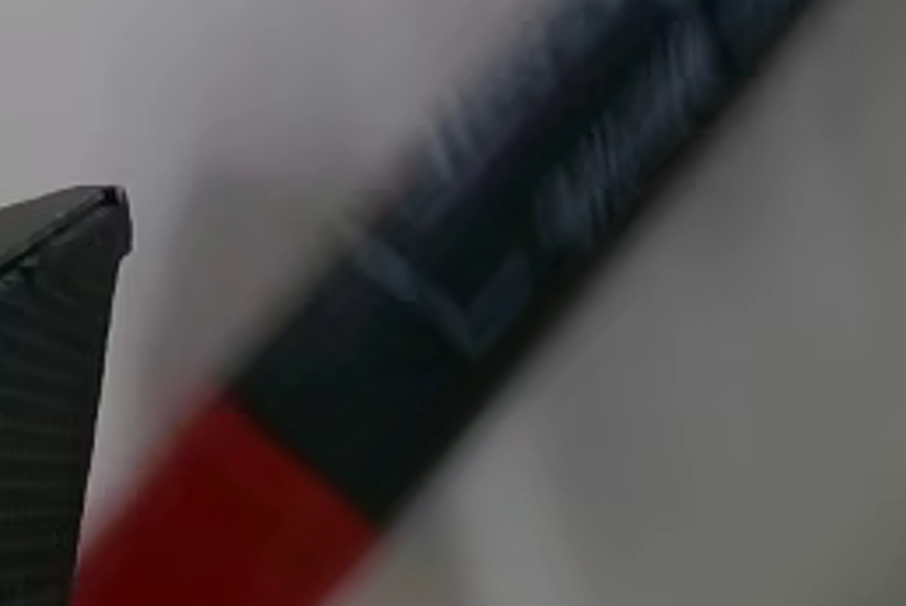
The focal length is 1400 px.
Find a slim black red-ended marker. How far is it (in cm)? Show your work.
Pixel: (295, 464)
Edges: (414, 163), (572, 296)
Size in the image = sqrt((572 - 414)**2 + (296 - 163)**2) = 207 px
Physical size ~ 1.6 cm
Distance from the camera = focal length * physical size / size in the image = 1400 * 1.6 / 207 = 10.8 cm
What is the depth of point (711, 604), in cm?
11.4
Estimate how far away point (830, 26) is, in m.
0.126
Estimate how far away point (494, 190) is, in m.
0.108
